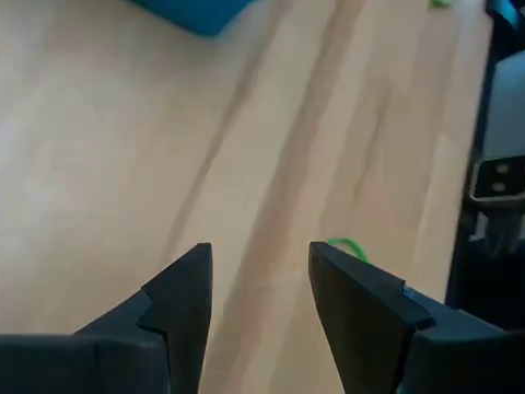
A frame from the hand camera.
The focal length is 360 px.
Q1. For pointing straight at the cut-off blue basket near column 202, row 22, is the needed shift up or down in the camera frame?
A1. up

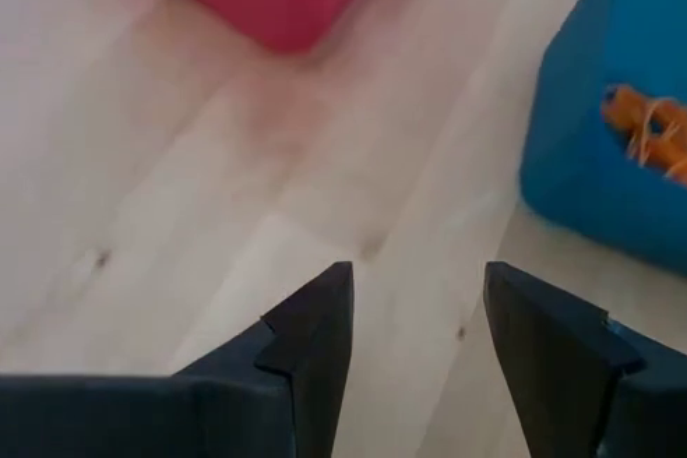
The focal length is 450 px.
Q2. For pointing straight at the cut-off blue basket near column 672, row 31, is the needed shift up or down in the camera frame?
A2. up

